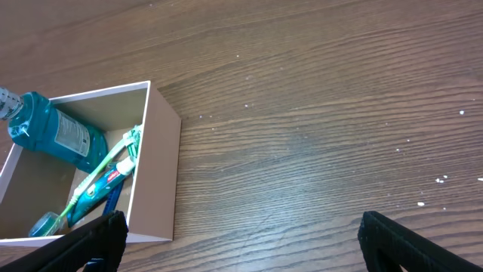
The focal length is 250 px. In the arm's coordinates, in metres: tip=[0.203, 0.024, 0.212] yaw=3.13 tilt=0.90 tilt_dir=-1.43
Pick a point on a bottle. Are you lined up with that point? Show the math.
Bottle: at (52, 135)
Where the gripper would land, going straight down: (275, 245)
Offset right in the picture ≈ -0.270 m
Offset up in the picture ≈ 0.125 m
Picture right, in the arm's axes = (cos(yaw), sin(yaw)) = (cos(3.13), sin(3.13)) = (-1.000, 0.012)
Picture up, in the arm's axes = (-sin(yaw), cos(yaw)) = (-0.012, -1.000)
Move = offset right × picture right + offset up × picture up = -0.270 × (-1.000, 0.012) + 0.125 × (-0.012, -1.000) = (0.269, -0.128) m
New position = tip + move = (0.203, 0.024) + (0.269, -0.128) = (0.472, -0.104) m
Length of the move = √(0.269² + (-0.128)²) = 0.298 m
Lined up (within 0.02 m)? 0.298 ≥ 0.02, so no
